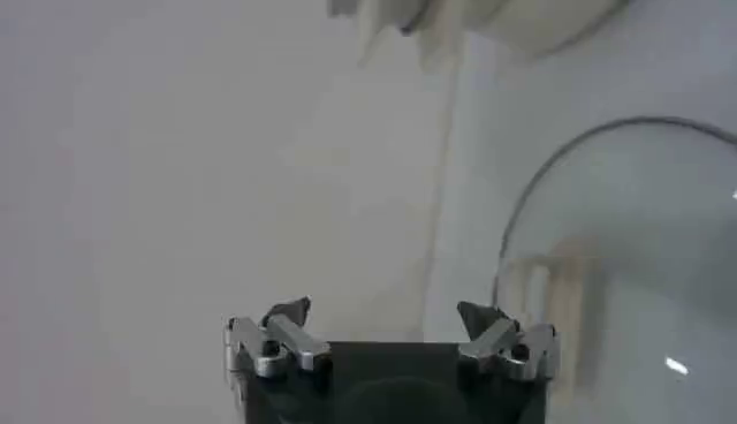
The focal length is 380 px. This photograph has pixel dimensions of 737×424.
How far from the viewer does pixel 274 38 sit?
589 mm

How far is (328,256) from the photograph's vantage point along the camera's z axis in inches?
25.25

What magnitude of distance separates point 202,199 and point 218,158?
7.2 cm

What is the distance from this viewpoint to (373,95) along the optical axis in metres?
0.61

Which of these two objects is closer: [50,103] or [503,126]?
[503,126]

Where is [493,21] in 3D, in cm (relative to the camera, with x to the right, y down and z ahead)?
(10.1, -15.9, 30.8)

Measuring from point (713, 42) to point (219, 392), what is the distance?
2.483 ft

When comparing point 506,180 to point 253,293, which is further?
point 253,293

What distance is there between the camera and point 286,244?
24.95 inches

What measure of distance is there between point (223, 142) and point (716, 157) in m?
0.58

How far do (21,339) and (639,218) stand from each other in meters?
0.85

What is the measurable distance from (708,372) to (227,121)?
2.014ft

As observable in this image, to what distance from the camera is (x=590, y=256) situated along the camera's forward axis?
0.29m

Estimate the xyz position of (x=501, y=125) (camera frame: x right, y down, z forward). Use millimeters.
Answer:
(151, -105, 435)

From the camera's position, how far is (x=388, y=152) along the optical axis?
626 millimetres

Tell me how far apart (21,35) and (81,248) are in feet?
1.06

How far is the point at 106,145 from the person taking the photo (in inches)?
23.05

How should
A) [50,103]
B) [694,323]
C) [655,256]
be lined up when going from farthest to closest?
1. [50,103]
2. [655,256]
3. [694,323]

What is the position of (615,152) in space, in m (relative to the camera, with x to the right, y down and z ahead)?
(0.182, -0.047, 0.279)

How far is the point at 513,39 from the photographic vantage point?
33.7 cm

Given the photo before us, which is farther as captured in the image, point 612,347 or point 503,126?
point 503,126

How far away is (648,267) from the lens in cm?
24.6

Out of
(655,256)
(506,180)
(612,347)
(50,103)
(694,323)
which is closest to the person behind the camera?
(694,323)
